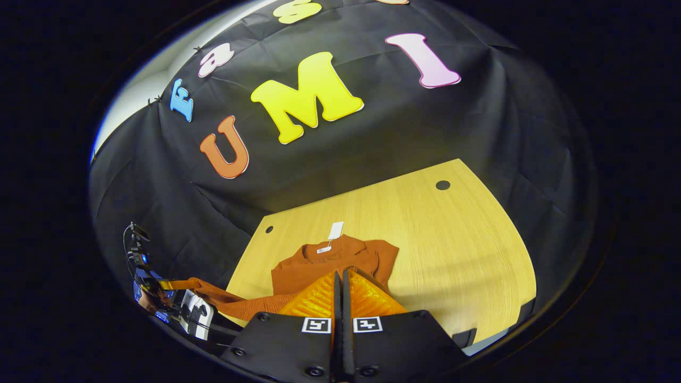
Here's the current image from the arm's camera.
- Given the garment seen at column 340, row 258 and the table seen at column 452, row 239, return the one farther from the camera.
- The garment.
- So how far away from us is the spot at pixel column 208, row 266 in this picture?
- 72.4 cm.
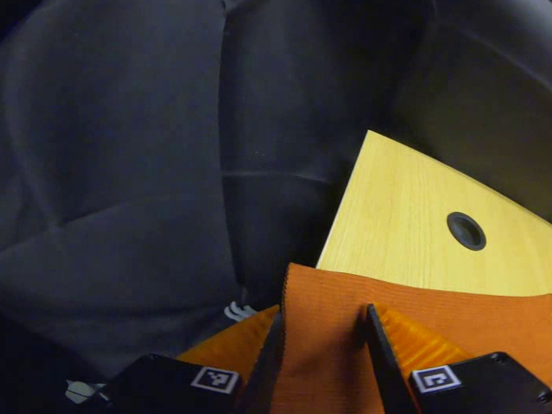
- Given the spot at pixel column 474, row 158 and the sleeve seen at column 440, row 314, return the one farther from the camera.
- The spot at pixel column 474, row 158.
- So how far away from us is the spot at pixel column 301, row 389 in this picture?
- 8.4 cm.
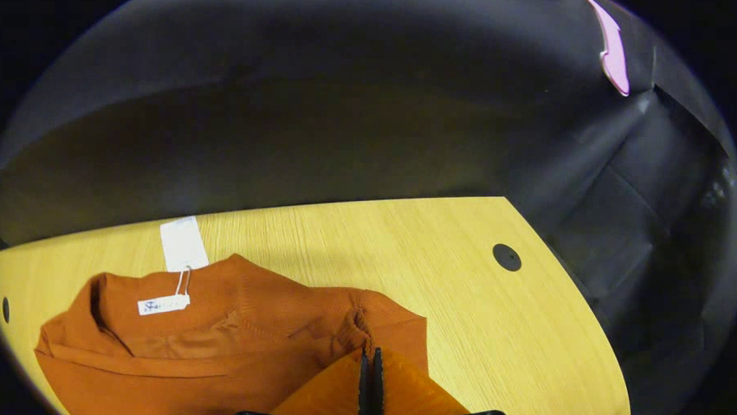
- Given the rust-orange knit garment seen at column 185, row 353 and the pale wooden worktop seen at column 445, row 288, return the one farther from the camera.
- The pale wooden worktop.
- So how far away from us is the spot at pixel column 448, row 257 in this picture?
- 29.8 cm.
